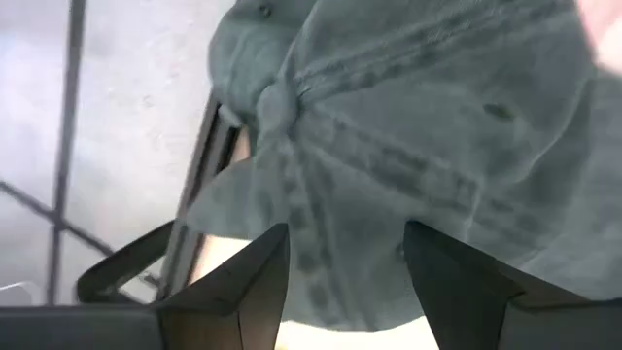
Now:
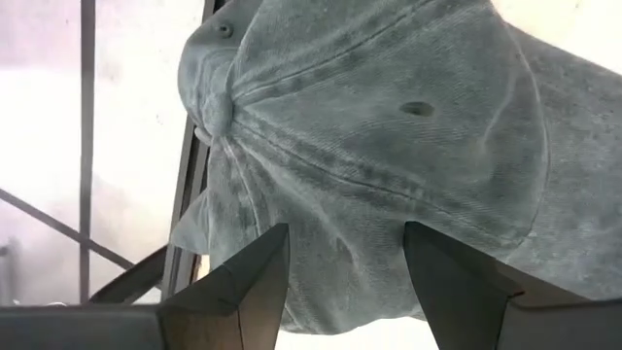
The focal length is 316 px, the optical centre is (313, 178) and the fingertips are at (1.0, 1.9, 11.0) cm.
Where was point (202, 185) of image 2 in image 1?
[218, 168]
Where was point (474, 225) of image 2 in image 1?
[514, 225]
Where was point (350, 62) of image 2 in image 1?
[424, 60]
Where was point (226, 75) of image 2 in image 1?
[283, 62]
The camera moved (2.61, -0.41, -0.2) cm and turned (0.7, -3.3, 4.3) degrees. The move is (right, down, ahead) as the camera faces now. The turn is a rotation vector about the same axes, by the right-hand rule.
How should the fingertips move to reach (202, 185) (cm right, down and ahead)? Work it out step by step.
Same point in image 1: (218, 168)
Lens distortion: small
Without the rotation = (218, 168) rotated by (-0.7, 3.3, -4.3) degrees = (237, 178)
Disparity in x = 237 − 202 = 35 px
Pixels from centre = 237 − 313 = -76 px
Depth = (focal length × move right − pixels from centre × move ahead) ÷ disparity = (316 × 2.61 − (-76) × (-0.2)) ÷ 35 = (824.76 − 15.2) ÷ 35 = 809.56 ÷ 35 = 23.1 cm
Right of the camera = (x − centre x) × depth ÷ focal length = (202 − 313) × 23.1 ÷ 316 = -8.1 cm
Down from the camera = (y − centre y) × depth ÷ focal length = (185 − 178) × 23.1 ÷ 316 = 0.5 cm
Offset = (right, down, depth) − fingertips = (-8.1, 0.5, 23.1) − (1.0, 1.9, 11.0) = (-9.1, -1.4, 12.1) cm
Would closing now pinch that exact spot? no
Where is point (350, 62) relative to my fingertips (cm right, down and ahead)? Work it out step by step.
Same point in image 1: (424, 60)
Lens distortion: small
Without the rotation = (424, 60) rotated by (-0.7, 3.3, -4.3) degrees = (435, 53)
Disparity in x = 435 − 350 = 85 px
Pixels from centre = 435 − 313 = 122 px
Depth = (focal length × move right − pixels from centre × move ahead) ÷ disparity = (316 × 2.61 − 122 × (-0.2)) ÷ 85 = (824.76 − (-24.4)) ÷ 85 = 849.16 ÷ 85 = 10.0 cm
Right of the camera = (x − centre x) × depth ÷ focal length = (350 − 313) × 10.0 ÷ 316 = 1.2 cm
Down from the camera = (y − centre y) × depth ÷ focal length = (62 − 178) × 10.0 ÷ 316 = -3.7 cm
Offset = (right, down, depth) − fingertips = (1.2, -3.7, 10.0) − (1.0, 1.9, 11.0) = (0.2, -5.6, -1.0) cm
Would closing now pinch that exact spot? no
